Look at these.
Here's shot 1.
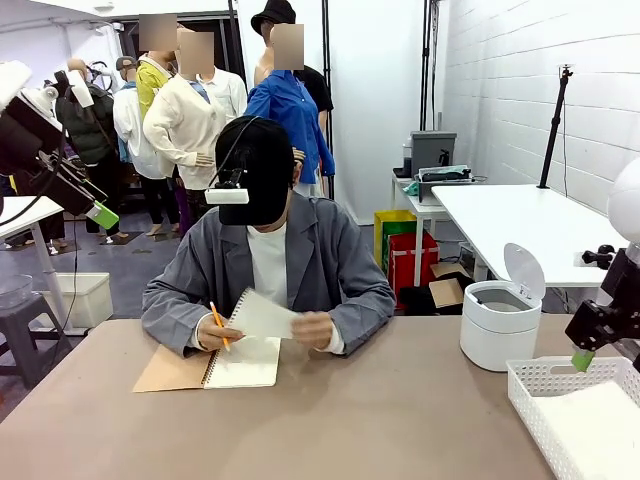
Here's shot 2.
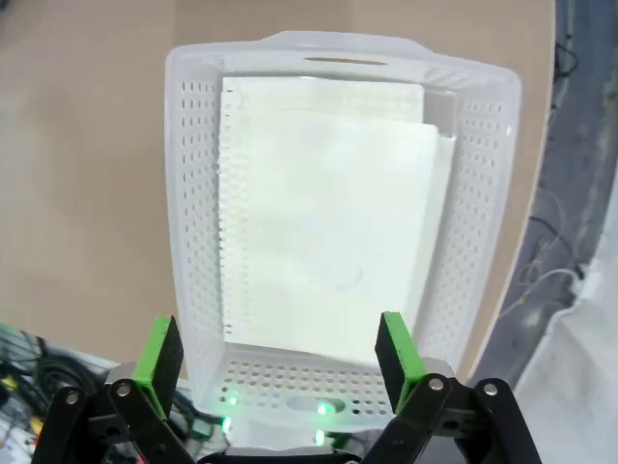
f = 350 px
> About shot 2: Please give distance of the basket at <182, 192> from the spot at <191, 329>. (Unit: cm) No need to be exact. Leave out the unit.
10
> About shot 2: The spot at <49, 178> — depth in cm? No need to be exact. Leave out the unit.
28
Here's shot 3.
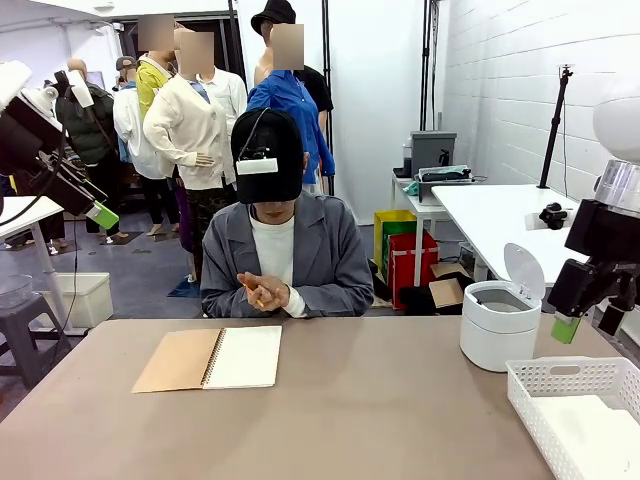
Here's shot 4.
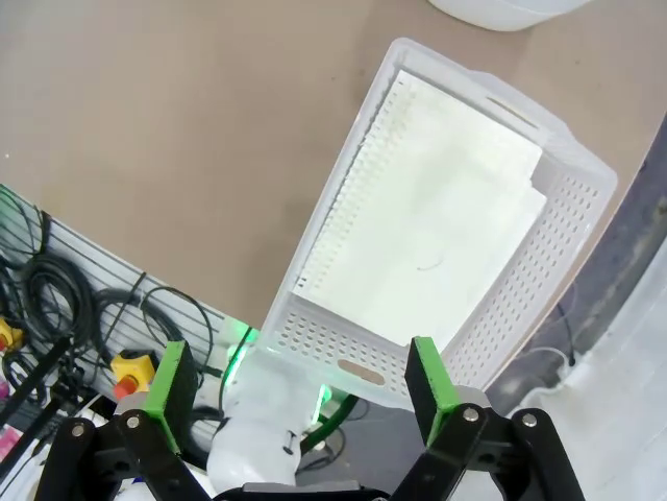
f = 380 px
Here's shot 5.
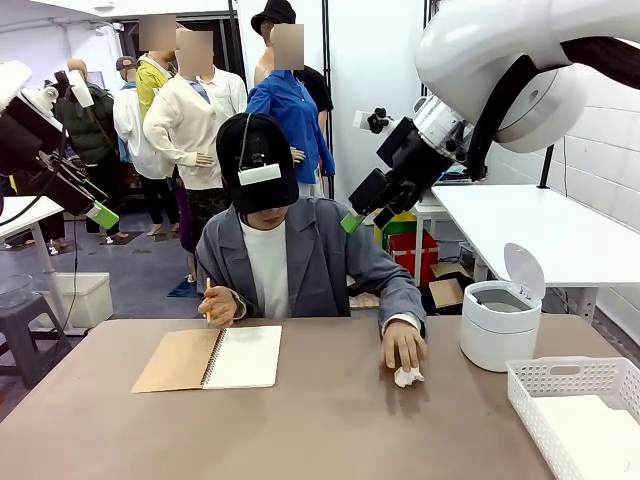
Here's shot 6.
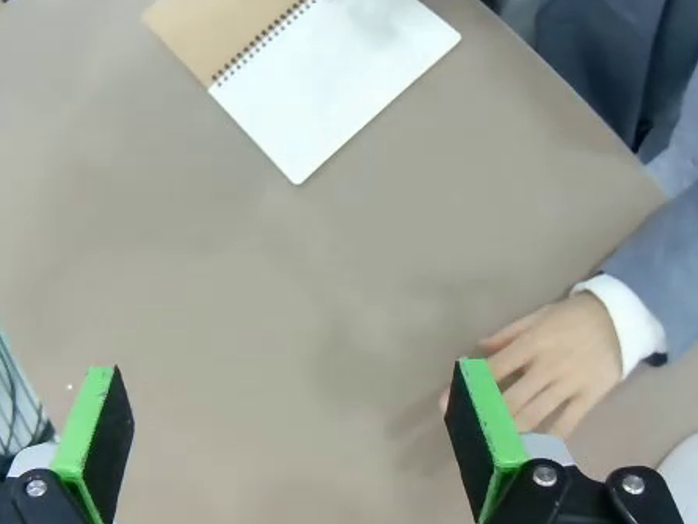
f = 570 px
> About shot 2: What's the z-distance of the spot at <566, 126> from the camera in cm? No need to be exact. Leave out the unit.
97
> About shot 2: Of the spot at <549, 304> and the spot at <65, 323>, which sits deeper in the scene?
spot at <549, 304>
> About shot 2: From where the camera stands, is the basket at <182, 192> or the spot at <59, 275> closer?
basket at <182, 192>
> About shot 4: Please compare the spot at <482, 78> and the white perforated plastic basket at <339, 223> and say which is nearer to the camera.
spot at <482, 78>
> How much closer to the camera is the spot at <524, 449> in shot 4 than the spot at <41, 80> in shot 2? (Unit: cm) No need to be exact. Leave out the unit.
17
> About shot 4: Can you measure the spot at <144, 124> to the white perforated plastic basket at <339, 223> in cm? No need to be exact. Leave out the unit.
23
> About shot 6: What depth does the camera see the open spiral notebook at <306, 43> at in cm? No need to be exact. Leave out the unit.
52
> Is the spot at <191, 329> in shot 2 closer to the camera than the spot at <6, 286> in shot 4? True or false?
true
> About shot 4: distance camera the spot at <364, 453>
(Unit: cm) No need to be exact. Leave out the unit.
146
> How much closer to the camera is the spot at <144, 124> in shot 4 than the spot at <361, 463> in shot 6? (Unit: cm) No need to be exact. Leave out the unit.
12
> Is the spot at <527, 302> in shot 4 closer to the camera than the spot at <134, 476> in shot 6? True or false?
true
